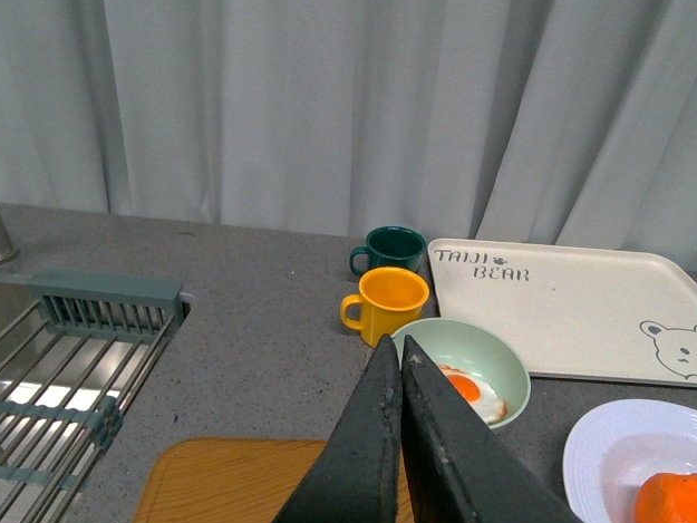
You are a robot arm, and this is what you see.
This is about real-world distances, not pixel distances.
Question: What's the length of the vector from pixel (104, 417) to pixel (509, 408)?
Answer: approximately 38.2 centimetres

Question: Which has the larger depth value, pixel (636, 463) or pixel (122, 349)?
Answer: pixel (122, 349)

Question: ok so pixel (250, 415) and pixel (592, 219), which one is further away from the camera in this shot
Answer: pixel (592, 219)

Question: Estimate the distance from the camera to pixel (28, 483).
Answer: approximately 39.7 centimetres

Question: i need the depth for pixel (509, 408)
Answer: approximately 39.9 centimetres

Question: Let me check the distance from pixel (592, 219) to pixel (636, 463).
Answer: approximately 37.2 centimetres

Question: So how far away from us is pixel (104, 417) in this picture?
Answer: approximately 42.4 centimetres

